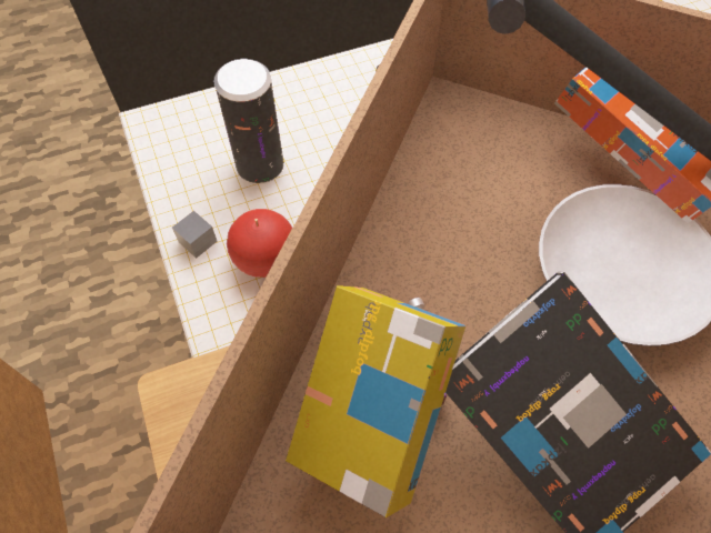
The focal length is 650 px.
In this photo, of the bowl at 636,262 and the box at 374,398, the more distant one is the bowl.
The depth of the point at 516,228 is 68.0 cm.
In terms of distance to the camera, between the book at 573,412 and the can at 250,119 the larger belongs to the can.
The range from the camera to the point at 516,195 is 70.0 cm.
Of the pair the point at 686,0 and the point at 488,343, the one farther out is the point at 686,0.
Judging by eye, the point at 677,107 is 56.1 cm from the camera.
